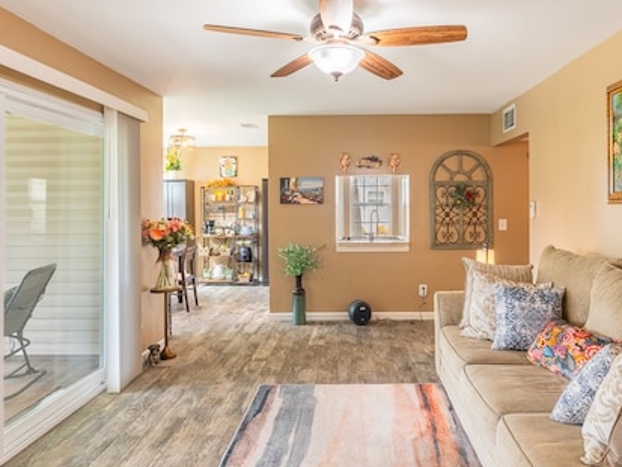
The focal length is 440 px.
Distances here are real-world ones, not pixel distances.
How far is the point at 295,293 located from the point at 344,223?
1022 millimetres

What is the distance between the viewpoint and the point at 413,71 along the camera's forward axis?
3355 millimetres

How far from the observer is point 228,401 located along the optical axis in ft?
10.5

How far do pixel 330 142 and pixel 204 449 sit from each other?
356 cm

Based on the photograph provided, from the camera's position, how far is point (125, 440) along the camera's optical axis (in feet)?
9.08

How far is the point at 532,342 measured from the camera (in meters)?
2.51

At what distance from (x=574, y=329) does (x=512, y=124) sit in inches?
108

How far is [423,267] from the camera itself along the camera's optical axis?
5166 millimetres

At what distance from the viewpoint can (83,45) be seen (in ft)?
9.46

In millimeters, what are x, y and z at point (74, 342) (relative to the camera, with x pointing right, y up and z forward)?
(-1649, -756, 3298)

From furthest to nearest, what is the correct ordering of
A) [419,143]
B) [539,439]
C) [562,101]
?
[419,143], [562,101], [539,439]

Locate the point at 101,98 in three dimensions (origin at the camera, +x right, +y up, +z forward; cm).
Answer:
(-144, 95, 312)

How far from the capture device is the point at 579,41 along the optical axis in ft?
8.59

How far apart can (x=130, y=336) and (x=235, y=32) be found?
2.57 meters

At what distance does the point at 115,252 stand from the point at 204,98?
1.73 meters

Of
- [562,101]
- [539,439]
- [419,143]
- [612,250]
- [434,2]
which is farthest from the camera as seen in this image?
[419,143]

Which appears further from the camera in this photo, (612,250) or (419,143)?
(419,143)

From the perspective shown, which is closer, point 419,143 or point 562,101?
point 562,101

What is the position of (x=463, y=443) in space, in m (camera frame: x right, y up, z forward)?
(0.87, -1.18, 2.48)

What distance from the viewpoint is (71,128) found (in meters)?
3.12

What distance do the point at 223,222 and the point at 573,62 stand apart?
6.27m

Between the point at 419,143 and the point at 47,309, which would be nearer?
the point at 47,309

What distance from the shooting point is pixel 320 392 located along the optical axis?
10.8ft
